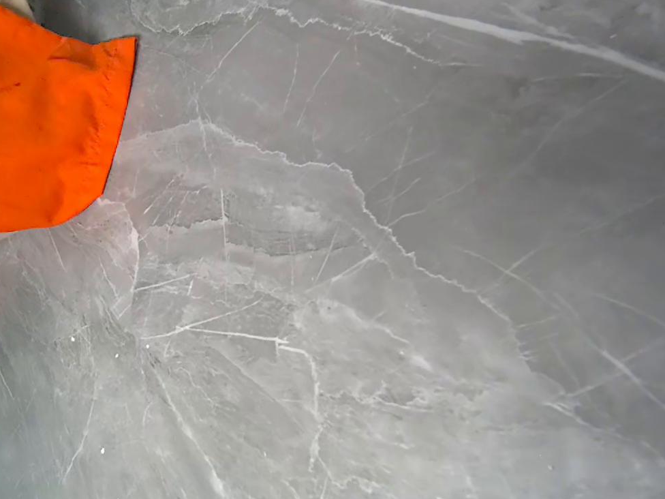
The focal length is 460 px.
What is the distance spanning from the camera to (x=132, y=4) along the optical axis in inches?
16.89

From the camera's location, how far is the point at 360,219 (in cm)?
27.2

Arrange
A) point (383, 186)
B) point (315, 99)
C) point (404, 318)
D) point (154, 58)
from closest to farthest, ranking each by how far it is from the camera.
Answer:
point (404, 318) → point (383, 186) → point (315, 99) → point (154, 58)

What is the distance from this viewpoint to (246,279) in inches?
11.85

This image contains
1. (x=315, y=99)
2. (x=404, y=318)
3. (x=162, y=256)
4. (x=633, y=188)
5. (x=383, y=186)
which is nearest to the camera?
(x=633, y=188)

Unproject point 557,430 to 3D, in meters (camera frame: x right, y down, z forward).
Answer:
(0.091, 0.072, 0.211)

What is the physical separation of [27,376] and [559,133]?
0.475 metres

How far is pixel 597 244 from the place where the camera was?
8.66 inches

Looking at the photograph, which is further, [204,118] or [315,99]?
[204,118]

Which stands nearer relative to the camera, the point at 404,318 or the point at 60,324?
the point at 404,318

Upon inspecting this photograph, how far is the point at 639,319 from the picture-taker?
0.683ft

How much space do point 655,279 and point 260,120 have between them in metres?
0.229

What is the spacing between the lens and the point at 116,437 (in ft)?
1.092

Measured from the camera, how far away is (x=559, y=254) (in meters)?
0.225

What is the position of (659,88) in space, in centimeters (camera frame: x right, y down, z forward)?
(12.8, -6.0, 22.3)

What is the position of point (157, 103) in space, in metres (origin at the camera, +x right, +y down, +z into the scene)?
(-0.153, -0.119, 0.384)

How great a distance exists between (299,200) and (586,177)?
0.473 feet

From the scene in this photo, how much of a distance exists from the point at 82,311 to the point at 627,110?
39.8 cm

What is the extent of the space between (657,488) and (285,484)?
166mm

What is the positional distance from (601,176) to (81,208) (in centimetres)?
39.4

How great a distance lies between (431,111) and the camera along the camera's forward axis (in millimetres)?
266

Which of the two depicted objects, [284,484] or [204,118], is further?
[204,118]

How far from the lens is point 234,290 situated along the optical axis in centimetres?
30.4
